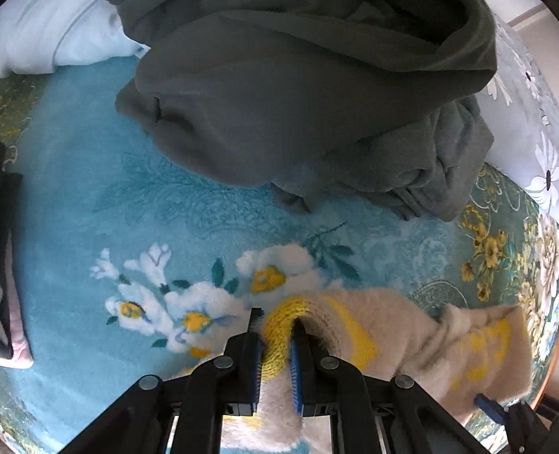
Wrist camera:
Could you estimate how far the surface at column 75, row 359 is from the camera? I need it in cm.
16.1 cm
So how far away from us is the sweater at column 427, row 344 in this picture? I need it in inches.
7.7 in
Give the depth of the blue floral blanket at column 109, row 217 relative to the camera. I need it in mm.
182 mm
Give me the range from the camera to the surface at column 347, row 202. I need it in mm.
199 mm
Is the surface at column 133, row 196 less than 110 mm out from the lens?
no
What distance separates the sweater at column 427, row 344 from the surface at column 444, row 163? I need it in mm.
177 mm
